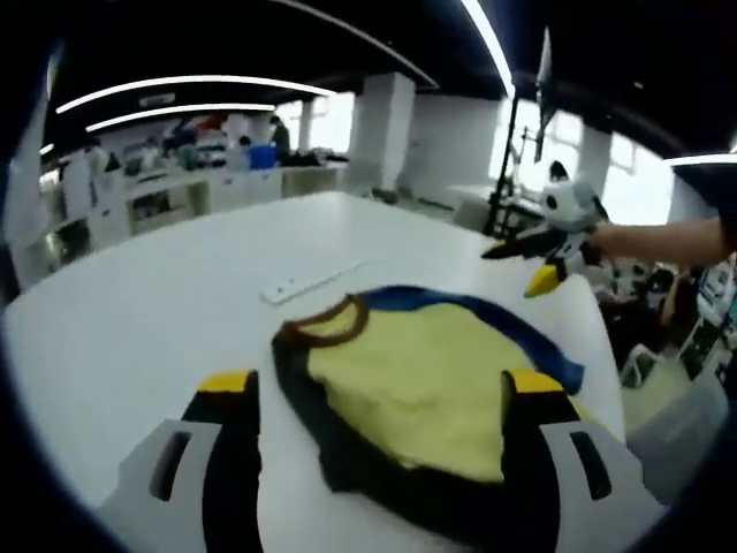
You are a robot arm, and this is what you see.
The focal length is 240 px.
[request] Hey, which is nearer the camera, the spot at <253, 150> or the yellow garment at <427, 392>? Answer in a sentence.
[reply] That's the yellow garment at <427, 392>.
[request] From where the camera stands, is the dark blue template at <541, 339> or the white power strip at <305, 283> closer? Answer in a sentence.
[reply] The dark blue template is closest.
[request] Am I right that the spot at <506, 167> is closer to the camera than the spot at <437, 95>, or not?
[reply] Yes
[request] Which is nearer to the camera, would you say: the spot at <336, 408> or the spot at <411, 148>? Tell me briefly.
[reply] The spot at <336, 408>, by the look of it.
